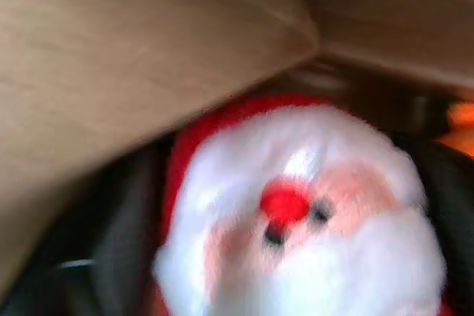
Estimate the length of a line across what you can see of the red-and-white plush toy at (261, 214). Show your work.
Actual size ≈ 5.2 cm
Edges: (164, 214), (424, 214)
Apparent size = 424 - 164 = 260 px
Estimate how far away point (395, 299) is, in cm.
6.3
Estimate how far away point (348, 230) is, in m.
0.067
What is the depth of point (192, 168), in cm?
7.2
